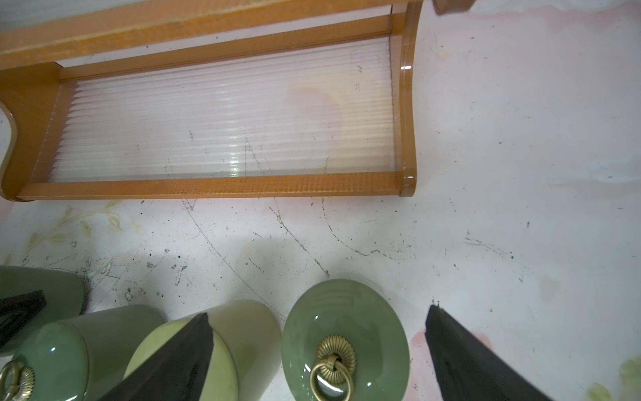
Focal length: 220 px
How much left-right adjustment before the fingers are lined up with the domed lid at (339, 315) (mm)?
Answer: Right 13mm
how far is the sage green canister at (76, 353) off the gripper centerline, left or right?
[a] right 176mm [b] left 176mm
Answer: b
What's the approach distance from the fingertips to the domed lid at (339, 315)?
[a] 32mm [b] 48mm
Answer: a
Could you estimate how far the sage green canister at (76, 353) is from the camera?
[a] 164mm [b] 92mm
Answer: a
